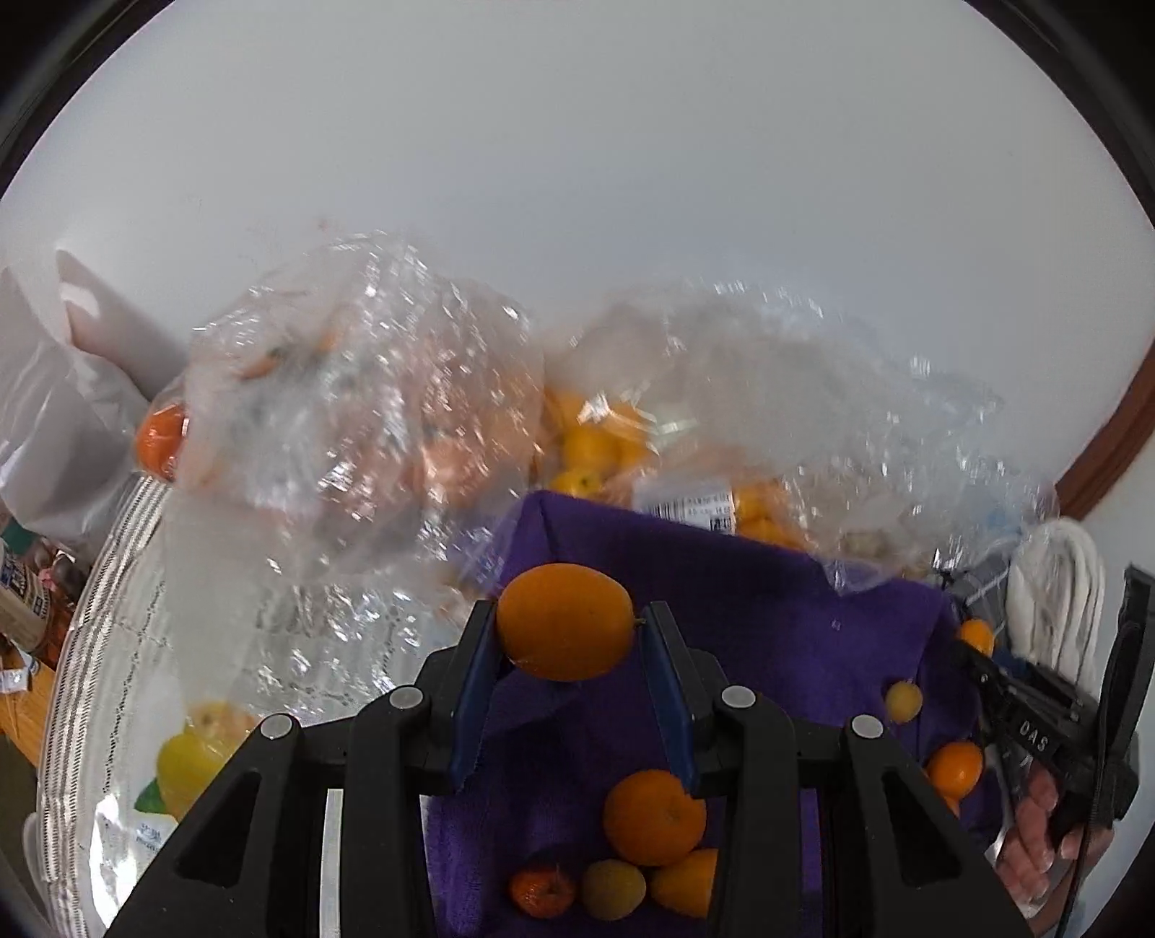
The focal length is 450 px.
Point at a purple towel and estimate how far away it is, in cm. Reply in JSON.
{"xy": [824, 653], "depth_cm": 22.2}
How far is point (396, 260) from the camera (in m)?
0.16
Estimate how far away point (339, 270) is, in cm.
15.7
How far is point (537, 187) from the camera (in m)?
0.19
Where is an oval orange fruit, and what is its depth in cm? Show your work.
Position in the image: (567, 620)
Opposite edges: (497, 622), (635, 622)
Apparent span = 635 - 497 = 138 px
Actual span ≈ 3.5 cm
Distance from the camera = focal length * actual span / apparent span = 450 * 3.5 / 138 = 11.4 cm
